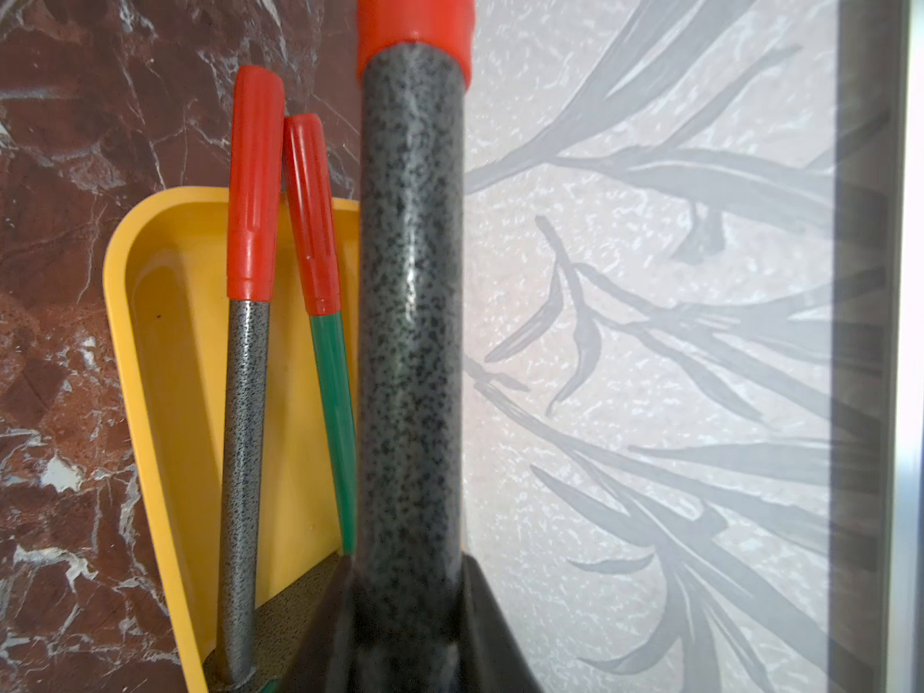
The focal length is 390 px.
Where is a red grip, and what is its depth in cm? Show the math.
Pixel: (261, 97)
Edges: (230, 182), (279, 185)
Apparent size = sqrt((279 - 230)^2 + (185 - 182)^2) = 49 px
Physical size ≈ 2.5 cm
Distance from the camera = focal length * physical size / apparent size = 390 * 2.5 / 49 = 19.9 cm
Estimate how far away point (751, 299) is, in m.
0.33
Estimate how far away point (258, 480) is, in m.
0.24
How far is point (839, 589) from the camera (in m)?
0.33
